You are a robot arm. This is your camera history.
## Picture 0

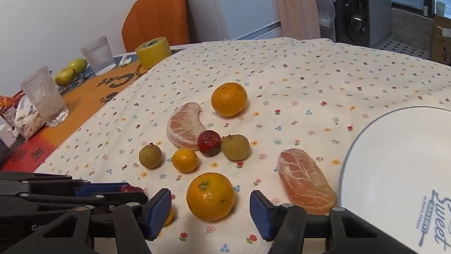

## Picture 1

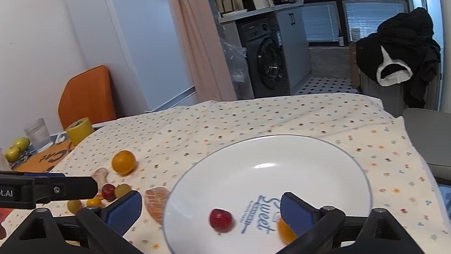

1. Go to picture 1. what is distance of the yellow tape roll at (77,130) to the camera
601 millimeters
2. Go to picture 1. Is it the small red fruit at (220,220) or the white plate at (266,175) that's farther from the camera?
the white plate
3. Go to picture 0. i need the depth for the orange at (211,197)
177 millimeters
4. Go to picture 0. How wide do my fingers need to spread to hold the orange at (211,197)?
39 millimeters
